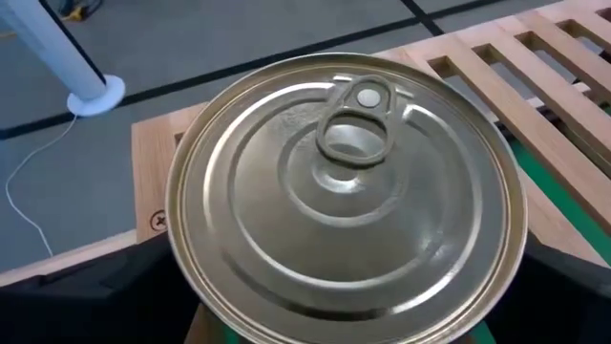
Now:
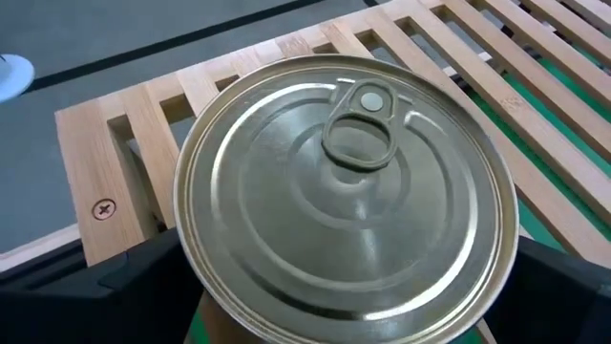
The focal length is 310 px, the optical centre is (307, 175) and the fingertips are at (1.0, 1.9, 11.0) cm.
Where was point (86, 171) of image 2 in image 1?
[150, 181]
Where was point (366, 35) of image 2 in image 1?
[439, 63]
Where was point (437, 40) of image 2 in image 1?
[521, 68]
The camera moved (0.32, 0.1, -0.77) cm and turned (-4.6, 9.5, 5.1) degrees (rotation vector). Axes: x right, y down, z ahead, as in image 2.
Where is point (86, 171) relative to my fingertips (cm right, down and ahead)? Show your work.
Same point in image 1: (150, 181)
Lens distortion: small
Corrected for the turn = (150, 181) rotated by (4.6, -9.5, -5.1) degrees = (79, 173)
Parallax in x = 79 − 86 = -7 px, too small to triangulate
Depth ≈ 13.0 cm
Right of the camera = (x − centre x) × depth ÷ focal length = (86 − 307) × 13.0 ÷ 310 = -9.3 cm
Down from the camera = (y − centre y) × depth ÷ focal length = (171 − 175) × 13.0 ÷ 310 = -0.2 cm
From the fingertips = (right, down, depth) − fingertips = (-9.3, -0.2, 13.0) − (1.0, 1.9, 11.0) = (-10.3, -2.1, 2.0) cm
Would the fingertips close on that exact spot? no
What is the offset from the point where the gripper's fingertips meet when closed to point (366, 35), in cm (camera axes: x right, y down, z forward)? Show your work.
Same point in image 1: (439, 63)
Lens distortion: small
Corrected for the turn = (439, 63) rotated by (4.6, -9.5, -5.1) degrees = (374, 32)
Parallax in x = 374 − 366 = 8 px, too small to triangulate
Depth ≈ 18.2 cm
Right of the camera = (x − centre x) × depth ÷ focal length = (366 − 307) × 18.2 ÷ 310 = 3.5 cm
Down from the camera = (y − centre y) × depth ÷ focal length = (35 − 175) × 18.2 ÷ 310 = -8.2 cm
From the fingertips = (right, down, depth) − fingertips = (3.5, -8.2, 18.2) − (1.0, 1.9, 11.0) = (2.5, -10.1, 7.2) cm
Would the fingertips close on that exact spot? no
